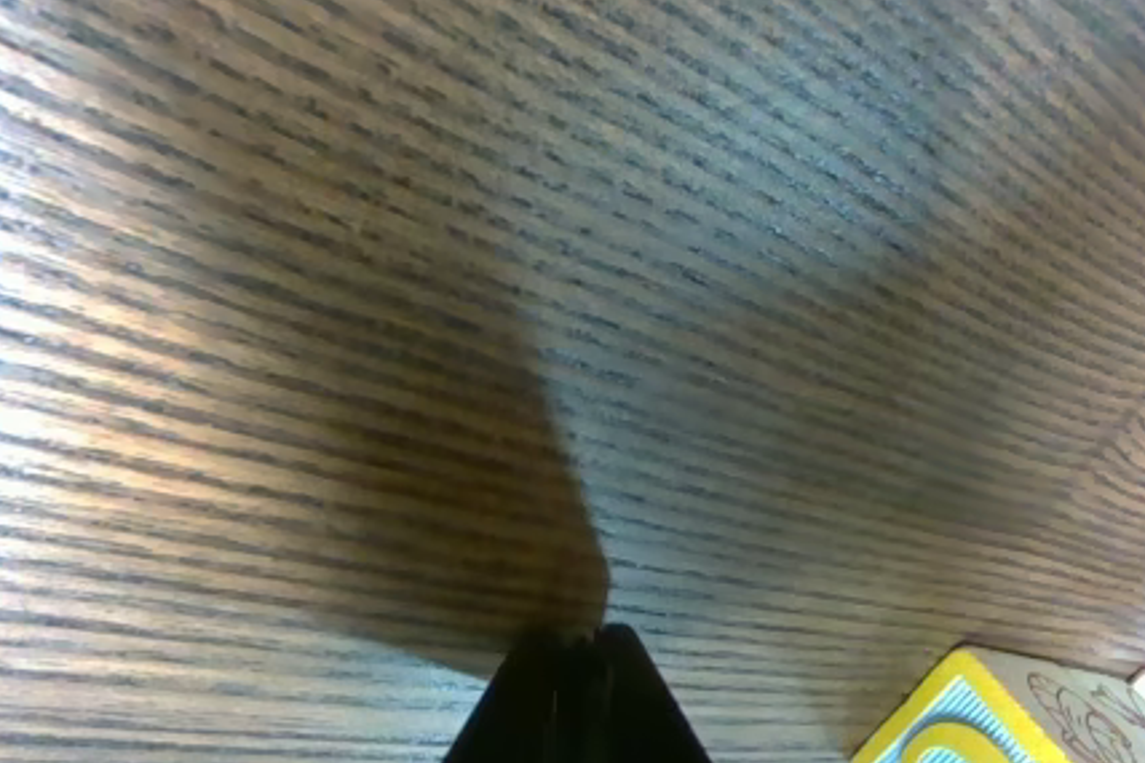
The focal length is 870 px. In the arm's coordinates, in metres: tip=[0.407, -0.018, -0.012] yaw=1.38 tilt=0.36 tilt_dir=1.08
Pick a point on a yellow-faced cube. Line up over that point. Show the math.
Yellow-faced cube: at (983, 761)
Going straight down, the gripper lands at: (563, 640)
Offset right in the picture ~ 0.056 m
Offset up in the picture ~ -0.031 m
Picture right, in the arm's axes = (cos(yaw), sin(yaw)) = (cos(1.38), sin(1.38)) = (0.190, 0.982)
Picture up, in the arm's axes = (-sin(yaw), cos(yaw)) = (-0.982, 0.190)
Move = offset right * picture right + offset up * picture up = 0.056 * (0.190, 0.982) + (-0.031) * (-0.982, 0.190) = (0.041, 0.049) m
Goal = tip + move = (0.407, -0.018) + (0.041, 0.049) = (0.448, 0.031) m
Length of the move = sqrt(0.041**2 + 0.049**2) = 0.064 m
Already lined up (within 0.02 m)? 0.064 >= 0.02, so no
